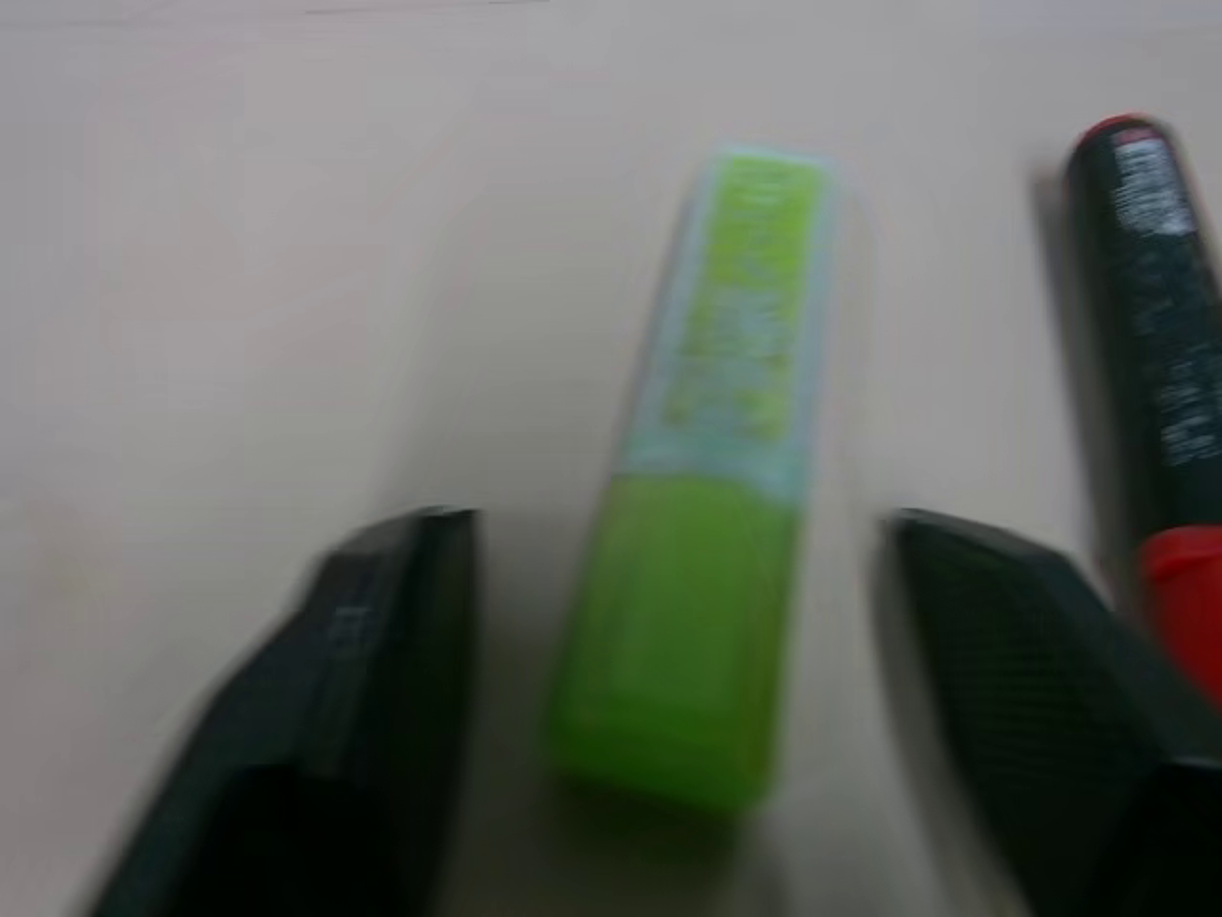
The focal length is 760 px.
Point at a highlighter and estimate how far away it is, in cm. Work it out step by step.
Position in the image: (707, 478)
Opposite edges: (618, 466), (805, 491)
Span in pixels = √((805 - 618)² + (491 - 466)²) = 189 px
True span ≈ 2.3 cm
Depth = focal length × true span / span in pixels = 760 × 2.3 / 189 = 9.2 cm
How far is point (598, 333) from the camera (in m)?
0.124
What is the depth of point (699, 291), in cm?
10.9
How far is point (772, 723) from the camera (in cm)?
7.8
